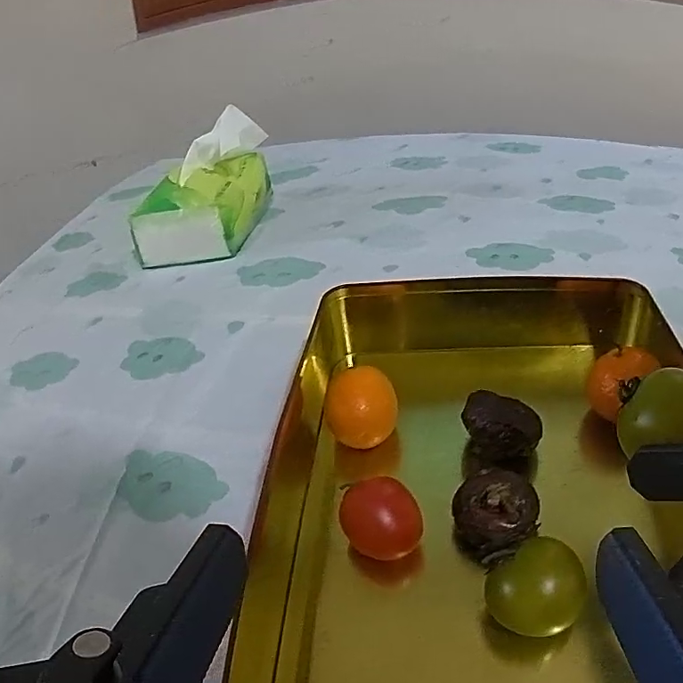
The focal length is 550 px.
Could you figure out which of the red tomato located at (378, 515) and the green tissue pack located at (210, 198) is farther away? My answer is the green tissue pack.
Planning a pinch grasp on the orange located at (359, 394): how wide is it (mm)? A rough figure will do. I'd say 34 mm.
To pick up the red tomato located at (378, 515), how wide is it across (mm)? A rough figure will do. Approximately 30 mm.
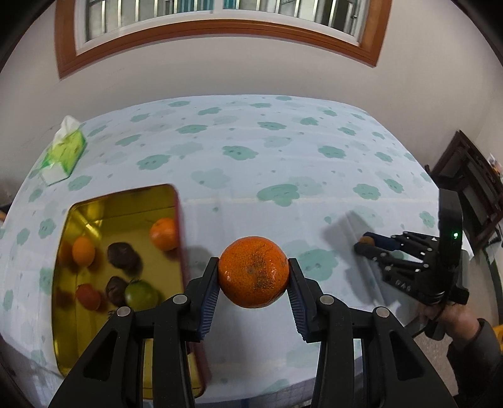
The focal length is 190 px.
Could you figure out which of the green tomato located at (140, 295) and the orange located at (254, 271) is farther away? My answer is the green tomato.
